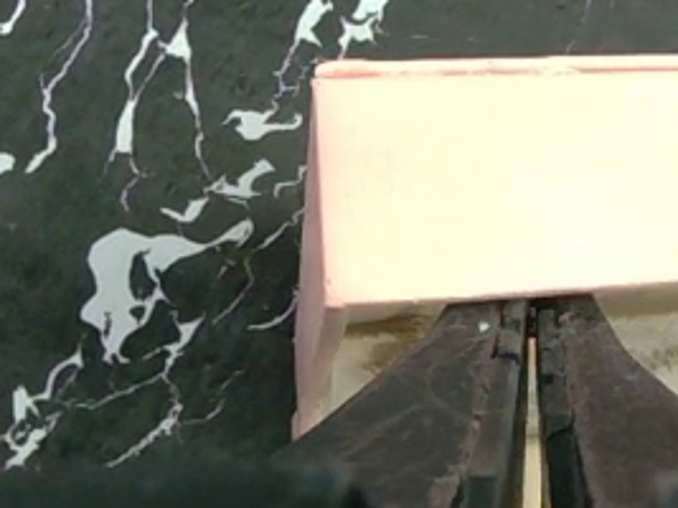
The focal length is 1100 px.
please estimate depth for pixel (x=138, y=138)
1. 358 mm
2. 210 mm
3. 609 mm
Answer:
1.
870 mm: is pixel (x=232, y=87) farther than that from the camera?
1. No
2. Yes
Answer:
1.
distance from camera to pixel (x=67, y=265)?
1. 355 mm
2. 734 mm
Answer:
1.
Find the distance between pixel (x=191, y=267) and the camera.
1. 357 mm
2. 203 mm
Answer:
1.
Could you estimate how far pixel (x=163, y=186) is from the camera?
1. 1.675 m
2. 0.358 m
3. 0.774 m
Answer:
2.
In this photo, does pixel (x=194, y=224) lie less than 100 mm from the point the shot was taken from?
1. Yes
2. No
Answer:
2.
